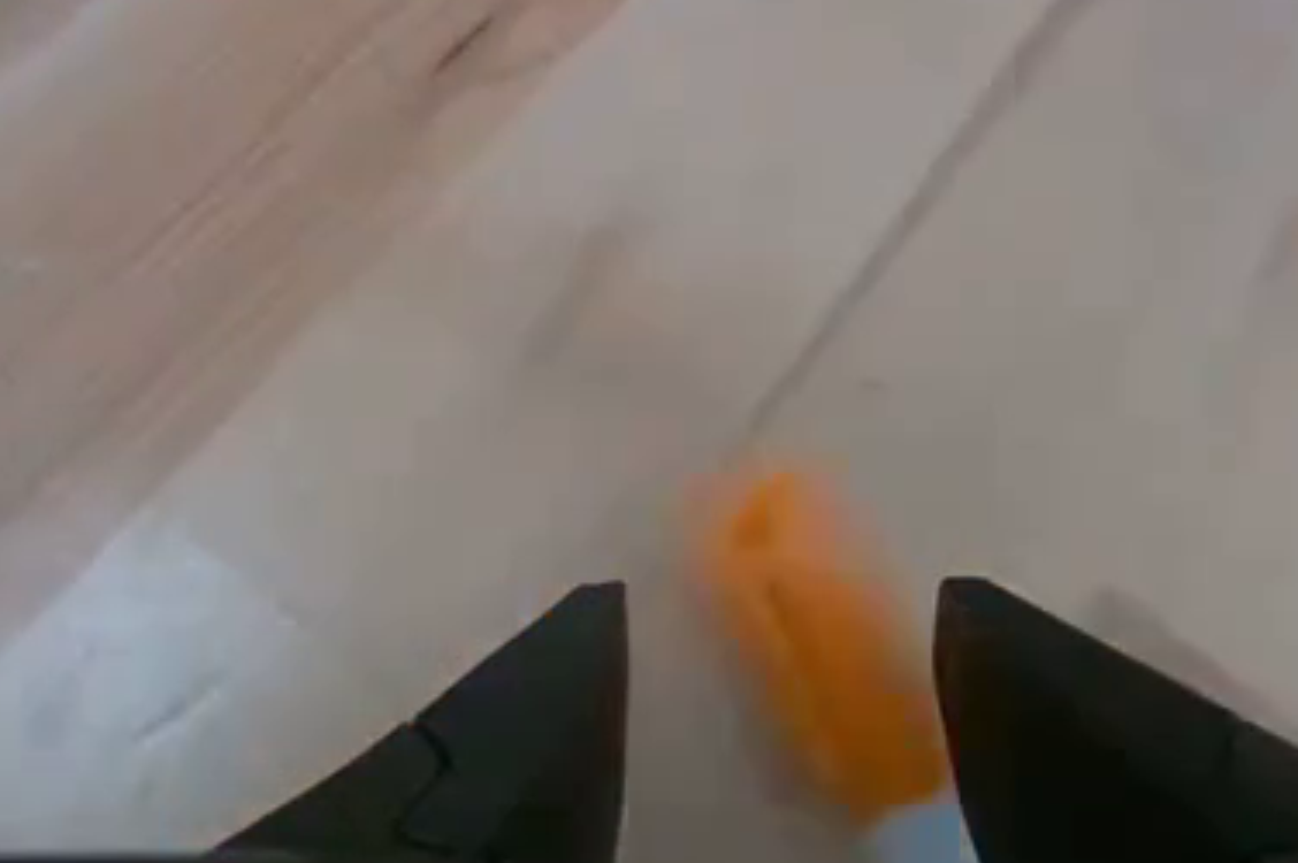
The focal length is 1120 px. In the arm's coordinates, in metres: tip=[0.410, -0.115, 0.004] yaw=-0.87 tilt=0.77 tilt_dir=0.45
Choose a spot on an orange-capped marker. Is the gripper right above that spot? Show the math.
Orange-capped marker: pixel (830, 657)
Going straight down, the gripper lands at: (768, 654)
Gap right in the image ~ 0.007 m
Gap up in the image ~ 0.001 m
Image right, in the arm's axes = (cos(yaw), sin(yaw)) = (cos(-0.87), sin(-0.87)) = (0.645, -0.764)
Image up, in the arm's axes = (-sin(yaw), cos(yaw)) = (0.764, 0.645)
Move = gap right * image right + gap up * image up = 0.007 * (0.645, -0.764) + 0.001 * (0.764, 0.645) = (0.005, -0.005) m
Goal = tip + move = (0.410, -0.115) + (0.005, -0.005) = (0.415, -0.120) m
Length of the move = sqrt(0.005**2 + (-0.005)**2) = 0.007 m
Lined up (within 0.02 m)? 0.007 < 0.02, so yes
